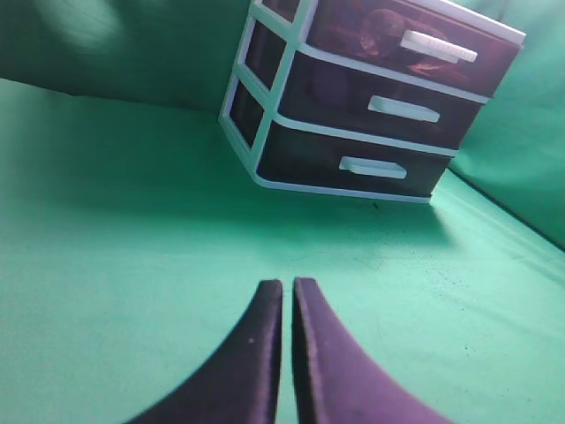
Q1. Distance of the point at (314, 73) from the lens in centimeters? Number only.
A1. 54.4

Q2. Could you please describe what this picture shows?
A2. A small dark cabinet with three drawers and pale handles stands on a green surface, with the dark tips of a gripper at the bottom edge.

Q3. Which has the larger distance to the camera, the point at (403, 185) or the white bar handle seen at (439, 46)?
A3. point at (403, 185)

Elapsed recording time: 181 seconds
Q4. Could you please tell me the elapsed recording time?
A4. 181 seconds

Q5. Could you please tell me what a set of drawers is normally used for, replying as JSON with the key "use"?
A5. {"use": "storing and organising items"}

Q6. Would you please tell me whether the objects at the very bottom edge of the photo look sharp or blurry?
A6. They look blurry.

